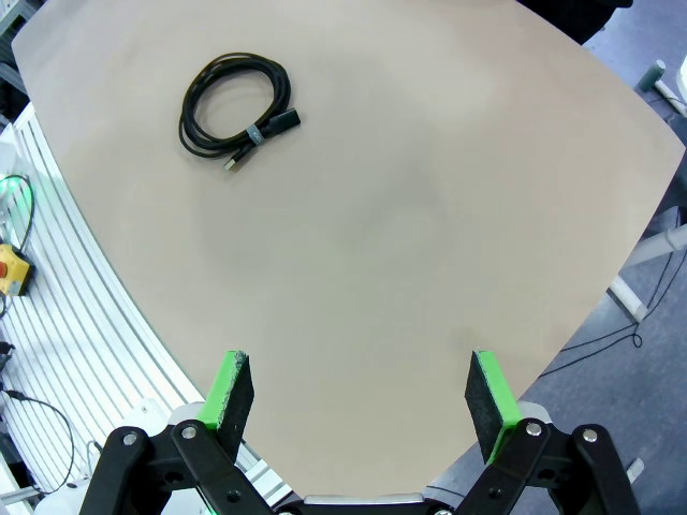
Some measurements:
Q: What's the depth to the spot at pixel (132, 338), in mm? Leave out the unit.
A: 539
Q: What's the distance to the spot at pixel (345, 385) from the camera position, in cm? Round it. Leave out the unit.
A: 35
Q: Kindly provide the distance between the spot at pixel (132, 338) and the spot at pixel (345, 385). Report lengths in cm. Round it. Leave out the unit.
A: 39
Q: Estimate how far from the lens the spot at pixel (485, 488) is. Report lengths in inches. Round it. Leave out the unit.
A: 3
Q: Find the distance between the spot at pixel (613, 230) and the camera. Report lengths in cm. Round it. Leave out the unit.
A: 33
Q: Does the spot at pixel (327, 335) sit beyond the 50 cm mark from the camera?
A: No
